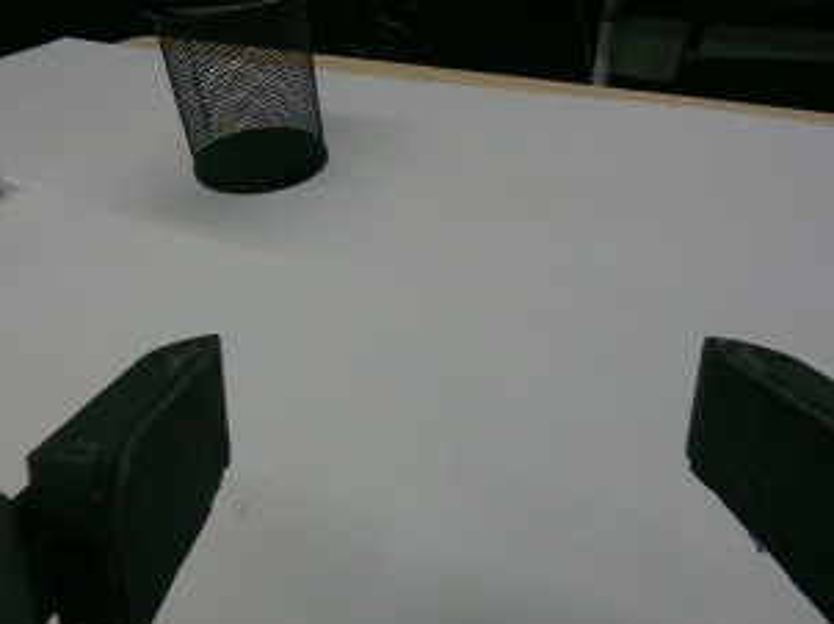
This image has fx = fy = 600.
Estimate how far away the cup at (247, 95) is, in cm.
32.6
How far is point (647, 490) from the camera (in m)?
0.19
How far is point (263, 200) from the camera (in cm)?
34.1
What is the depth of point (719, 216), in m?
0.31
